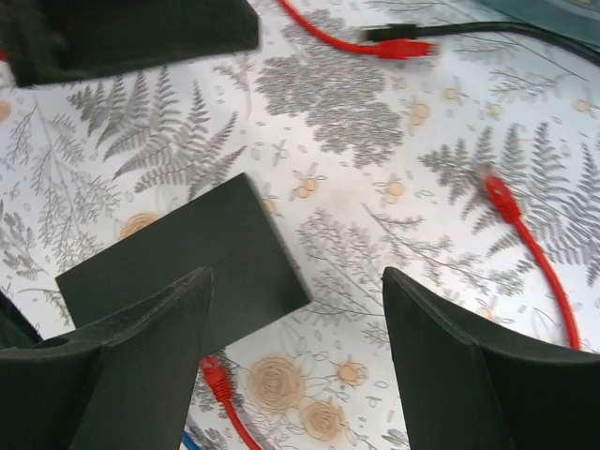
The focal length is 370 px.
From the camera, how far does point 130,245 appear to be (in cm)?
25.8

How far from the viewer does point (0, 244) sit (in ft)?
0.978

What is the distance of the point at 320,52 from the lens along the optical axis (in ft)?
0.914

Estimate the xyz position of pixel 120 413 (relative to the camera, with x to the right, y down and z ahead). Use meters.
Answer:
(-0.037, 0.038, 0.075)

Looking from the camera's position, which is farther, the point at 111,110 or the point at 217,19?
the point at 111,110

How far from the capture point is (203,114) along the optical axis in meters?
0.286

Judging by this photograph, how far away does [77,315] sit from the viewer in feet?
0.847

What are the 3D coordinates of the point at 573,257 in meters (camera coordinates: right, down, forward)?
(0.184, 0.019, 0.246)

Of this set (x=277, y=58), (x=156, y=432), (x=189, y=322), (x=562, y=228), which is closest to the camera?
(x=156, y=432)

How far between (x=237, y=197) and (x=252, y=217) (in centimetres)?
1.7

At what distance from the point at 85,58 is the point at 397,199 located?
0.206m

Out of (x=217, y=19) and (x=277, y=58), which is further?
(x=277, y=58)

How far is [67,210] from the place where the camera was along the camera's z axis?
0.293m

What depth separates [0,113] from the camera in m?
0.308

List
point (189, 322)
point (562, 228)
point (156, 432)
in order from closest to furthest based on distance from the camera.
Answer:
point (156, 432)
point (189, 322)
point (562, 228)

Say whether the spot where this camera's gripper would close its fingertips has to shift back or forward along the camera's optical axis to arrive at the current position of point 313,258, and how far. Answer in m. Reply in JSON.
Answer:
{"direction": "forward", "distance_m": 0.117}

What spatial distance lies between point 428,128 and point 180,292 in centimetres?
21.9

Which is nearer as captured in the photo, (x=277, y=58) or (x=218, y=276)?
(x=218, y=276)

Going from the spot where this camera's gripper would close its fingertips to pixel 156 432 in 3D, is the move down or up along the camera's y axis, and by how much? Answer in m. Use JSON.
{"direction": "down", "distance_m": 0.033}

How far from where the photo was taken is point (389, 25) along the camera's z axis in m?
0.264

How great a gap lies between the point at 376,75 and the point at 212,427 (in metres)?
0.285

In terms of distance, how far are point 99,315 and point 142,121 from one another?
0.496 feet

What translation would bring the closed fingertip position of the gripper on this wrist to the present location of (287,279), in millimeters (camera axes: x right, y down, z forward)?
(-7, 14, 93)

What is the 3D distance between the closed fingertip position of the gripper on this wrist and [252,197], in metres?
0.113

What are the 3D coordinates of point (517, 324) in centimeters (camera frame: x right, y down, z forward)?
(14.7, 6.5, 24.6)

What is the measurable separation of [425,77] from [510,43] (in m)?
0.064

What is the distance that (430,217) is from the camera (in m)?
0.259
